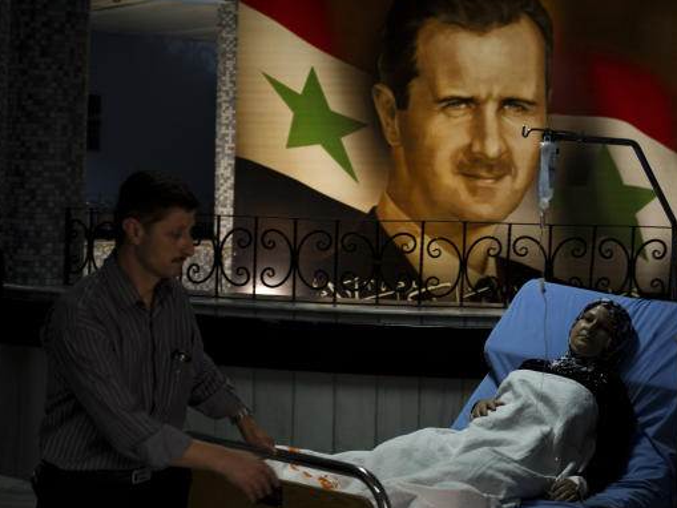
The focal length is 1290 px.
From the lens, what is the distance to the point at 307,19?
1081 cm

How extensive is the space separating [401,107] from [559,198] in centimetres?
151

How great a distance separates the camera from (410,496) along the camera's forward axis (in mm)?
3594

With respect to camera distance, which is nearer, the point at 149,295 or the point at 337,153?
the point at 149,295

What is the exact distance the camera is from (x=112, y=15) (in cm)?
1661

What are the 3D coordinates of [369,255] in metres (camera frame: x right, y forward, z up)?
(0.25, 10.63, -0.02)

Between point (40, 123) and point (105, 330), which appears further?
point (40, 123)

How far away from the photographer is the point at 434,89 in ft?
34.8

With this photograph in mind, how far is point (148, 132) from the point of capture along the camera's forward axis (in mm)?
19134

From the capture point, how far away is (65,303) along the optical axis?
9.67ft

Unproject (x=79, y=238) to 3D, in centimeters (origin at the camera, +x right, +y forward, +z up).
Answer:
(-157, 785, 9)

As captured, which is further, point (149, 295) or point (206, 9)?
point (206, 9)

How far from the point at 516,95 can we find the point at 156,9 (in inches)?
263

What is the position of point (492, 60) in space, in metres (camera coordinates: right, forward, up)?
(1.27, 10.58, 1.59)

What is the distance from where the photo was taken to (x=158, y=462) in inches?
111

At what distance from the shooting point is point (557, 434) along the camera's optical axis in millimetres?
4369

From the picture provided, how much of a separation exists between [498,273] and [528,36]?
1975 millimetres

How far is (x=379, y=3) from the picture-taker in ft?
35.1

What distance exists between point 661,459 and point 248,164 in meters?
6.85

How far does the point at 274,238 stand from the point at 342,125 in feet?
3.83

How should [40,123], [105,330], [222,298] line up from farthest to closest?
1. [40,123]
2. [222,298]
3. [105,330]

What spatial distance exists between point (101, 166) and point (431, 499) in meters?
15.9

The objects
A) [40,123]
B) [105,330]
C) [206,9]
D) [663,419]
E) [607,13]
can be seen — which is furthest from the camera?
[206,9]
